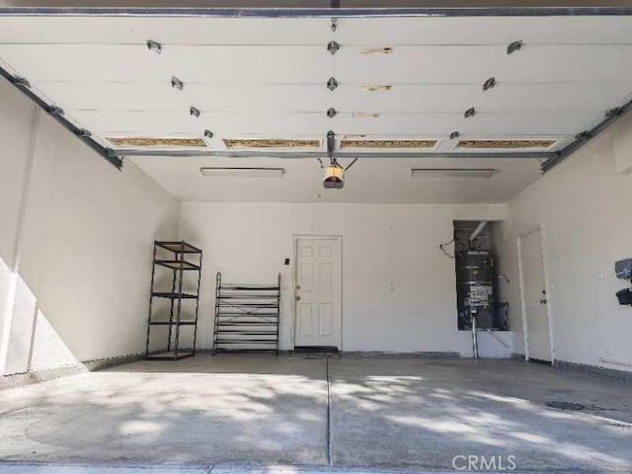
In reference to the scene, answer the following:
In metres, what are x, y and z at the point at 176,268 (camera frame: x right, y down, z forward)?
(-2.28, 0.51, 6.54)

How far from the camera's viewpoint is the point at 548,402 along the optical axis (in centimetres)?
303

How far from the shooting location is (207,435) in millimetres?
2092

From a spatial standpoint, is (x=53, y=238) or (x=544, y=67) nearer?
(x=544, y=67)

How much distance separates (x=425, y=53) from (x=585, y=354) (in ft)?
13.7

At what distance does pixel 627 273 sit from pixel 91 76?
510cm

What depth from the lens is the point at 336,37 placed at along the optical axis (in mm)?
2605

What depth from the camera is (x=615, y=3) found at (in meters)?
2.96

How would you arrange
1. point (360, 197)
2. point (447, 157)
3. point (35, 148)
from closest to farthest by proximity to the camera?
point (35, 148) < point (447, 157) < point (360, 197)

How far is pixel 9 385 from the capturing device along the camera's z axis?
10.9ft

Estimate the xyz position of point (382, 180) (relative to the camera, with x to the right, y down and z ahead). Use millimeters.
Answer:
(1027, -875, 6168)

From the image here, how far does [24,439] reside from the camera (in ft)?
6.51

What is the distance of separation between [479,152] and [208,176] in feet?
12.5

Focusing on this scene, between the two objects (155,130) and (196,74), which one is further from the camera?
(155,130)

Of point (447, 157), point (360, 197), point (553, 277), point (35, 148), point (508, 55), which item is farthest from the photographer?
point (360, 197)

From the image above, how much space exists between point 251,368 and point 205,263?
2.88 meters

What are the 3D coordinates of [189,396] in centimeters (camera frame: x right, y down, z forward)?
(-99, 125, 313)

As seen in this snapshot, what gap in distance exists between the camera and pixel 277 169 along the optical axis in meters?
5.76

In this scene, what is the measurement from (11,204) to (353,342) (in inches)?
210

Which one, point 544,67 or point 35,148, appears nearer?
point 544,67

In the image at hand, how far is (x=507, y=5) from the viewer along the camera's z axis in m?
3.16

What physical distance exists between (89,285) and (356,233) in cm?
446

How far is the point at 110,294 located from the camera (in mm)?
5008
